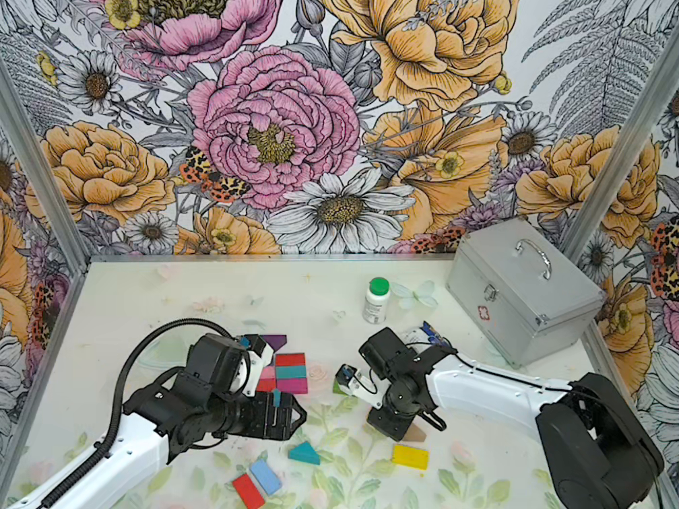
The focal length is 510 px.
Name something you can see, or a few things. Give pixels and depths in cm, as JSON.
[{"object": "teal triangular block", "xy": [304, 452], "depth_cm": 91.1}, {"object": "white bottle green cap", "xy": [374, 308], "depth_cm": 107.8}, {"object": "silver metal case", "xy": [500, 276], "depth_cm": 99.5}]
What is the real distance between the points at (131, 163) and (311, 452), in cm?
69.5
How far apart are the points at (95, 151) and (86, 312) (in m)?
0.352
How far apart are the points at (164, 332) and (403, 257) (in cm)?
73.1
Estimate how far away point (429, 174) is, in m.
1.099
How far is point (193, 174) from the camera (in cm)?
109.6
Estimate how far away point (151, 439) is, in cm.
54.2
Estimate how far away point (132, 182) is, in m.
1.111
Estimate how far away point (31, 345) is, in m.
1.072
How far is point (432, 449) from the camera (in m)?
0.937
